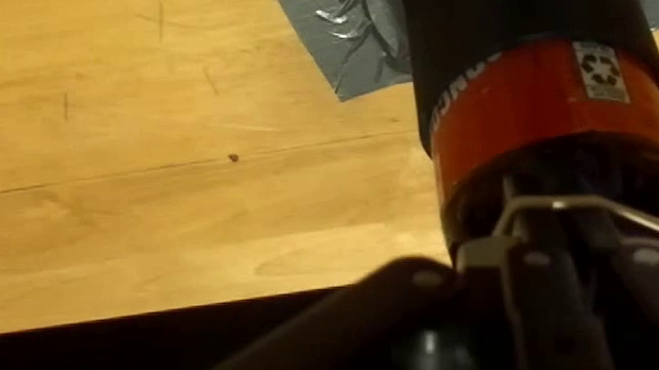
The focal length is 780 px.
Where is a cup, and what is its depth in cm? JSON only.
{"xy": [539, 48], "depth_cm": 21.0}
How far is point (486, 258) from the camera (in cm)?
12.7
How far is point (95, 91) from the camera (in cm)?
32.2
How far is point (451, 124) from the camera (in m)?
0.214
